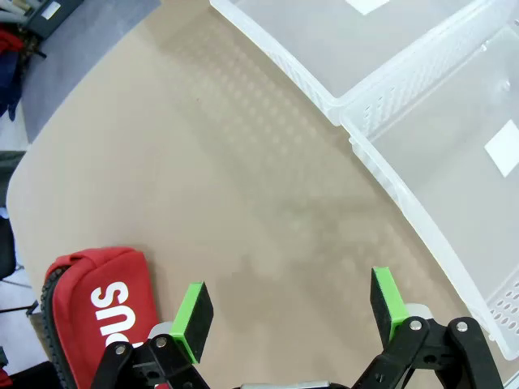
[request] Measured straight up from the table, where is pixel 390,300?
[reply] Its height is 5.3 in.
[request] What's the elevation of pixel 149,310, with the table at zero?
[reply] It's 0.6 in up.
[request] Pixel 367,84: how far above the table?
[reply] It's 3.0 in up.
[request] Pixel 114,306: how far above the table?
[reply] It's 1.8 in up.
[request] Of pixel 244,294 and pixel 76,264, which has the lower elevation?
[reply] It's pixel 244,294.
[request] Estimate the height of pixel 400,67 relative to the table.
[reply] It's 2.8 in up.
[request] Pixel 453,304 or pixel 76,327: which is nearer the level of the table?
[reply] Pixel 453,304 is lower.
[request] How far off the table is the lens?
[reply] It's 9.8 in up.
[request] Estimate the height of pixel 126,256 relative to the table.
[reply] Its height is 1.5 in.
